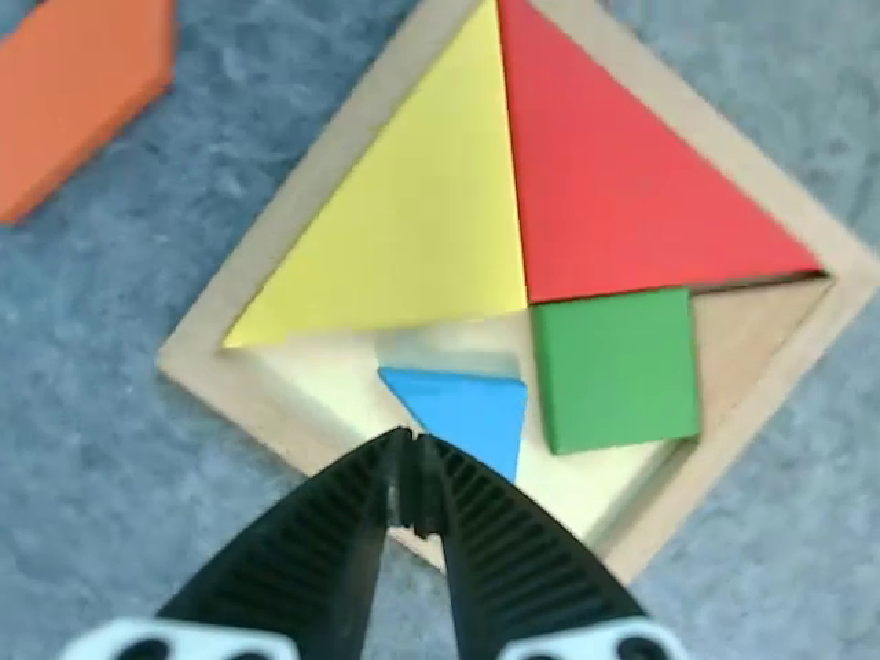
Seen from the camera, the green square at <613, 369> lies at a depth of 14.0 cm.
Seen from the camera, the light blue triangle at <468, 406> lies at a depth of 14.4 cm.
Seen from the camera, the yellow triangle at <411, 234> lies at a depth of 13.5 cm.
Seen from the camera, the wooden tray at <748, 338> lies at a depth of 14.3 cm.
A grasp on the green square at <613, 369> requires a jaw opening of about 3.5 cm.
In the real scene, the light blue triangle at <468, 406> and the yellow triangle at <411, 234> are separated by 4.2 cm, point to point.
